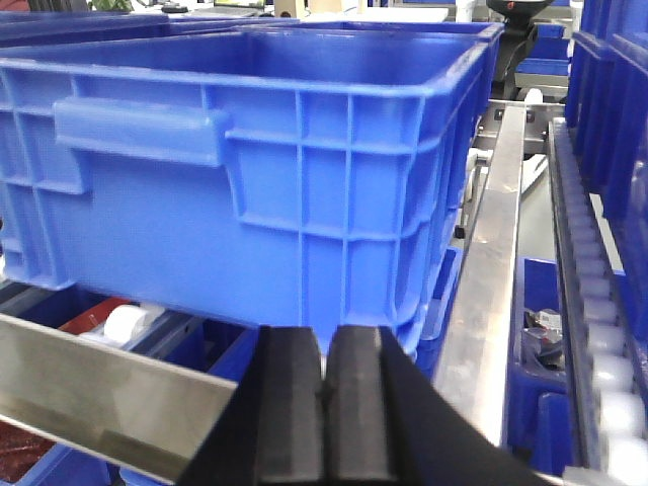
Q: Pixel 330,184 vs pixel 294,426: how much deeper into the scene is the first (cm)? A rough figure will do. Digits only.
A: 19
Q: With the moulded handle located at 147,132 as zero, what's the depth of pixel 92,186 (cm)? A rough figure will do. Digits only.
A: 6
Q: Quick one: depth of pixel 385,287 (cm)? A rough figure will do. Digits only.
A: 29
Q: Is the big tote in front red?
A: No, the big tote in front is blue.
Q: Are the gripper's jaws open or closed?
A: The gripper's dark jaws look closed, or very nearly so.
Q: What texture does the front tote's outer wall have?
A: It has raised ribs that form a grid on parts of the smooth plastic.
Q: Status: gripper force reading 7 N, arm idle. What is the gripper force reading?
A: The gripper force reading is 7 N.
